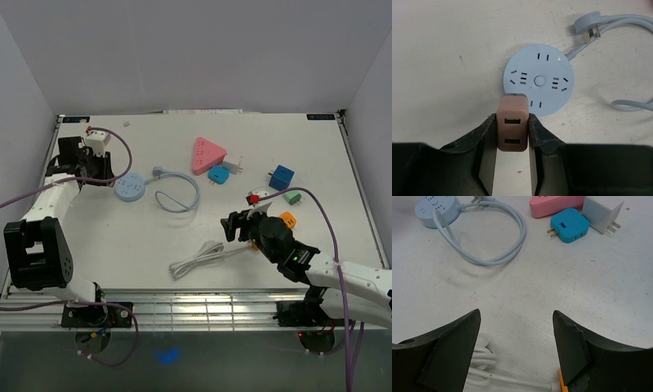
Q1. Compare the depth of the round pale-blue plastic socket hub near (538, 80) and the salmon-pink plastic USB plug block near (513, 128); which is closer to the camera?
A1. the salmon-pink plastic USB plug block

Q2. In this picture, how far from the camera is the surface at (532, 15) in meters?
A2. 0.241 m

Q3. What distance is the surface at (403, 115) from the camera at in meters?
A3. 0.240 m

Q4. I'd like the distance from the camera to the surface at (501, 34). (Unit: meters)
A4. 0.240 m

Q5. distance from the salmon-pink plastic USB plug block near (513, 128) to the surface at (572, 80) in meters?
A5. 0.137 m

